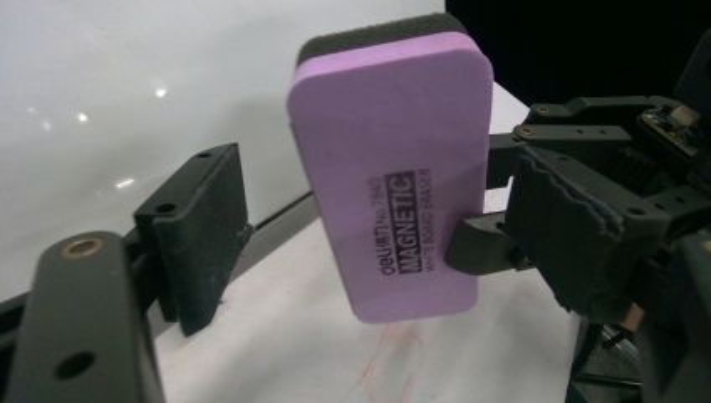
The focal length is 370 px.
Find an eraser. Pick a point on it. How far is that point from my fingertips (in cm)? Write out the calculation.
Where the fingertips would meet: pixel (371, 185), depth ≈ 10.8 cm
Eraser: pixel (394, 133), depth ≈ 9.0 cm
Forward = object depth − fingertip depth = 9.0 − 10.8 = -1.8 cm
Right of the fingertips ≈ 0.5 cm
Down from the fingertips ≈ -1.2 cm
Distance = √(forward² + right² + down²) = √((-1.8)² + 0.5² + (-1.2)²) = 2.2 cm
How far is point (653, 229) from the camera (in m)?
0.065
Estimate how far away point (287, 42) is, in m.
0.176
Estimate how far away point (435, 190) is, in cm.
10.0
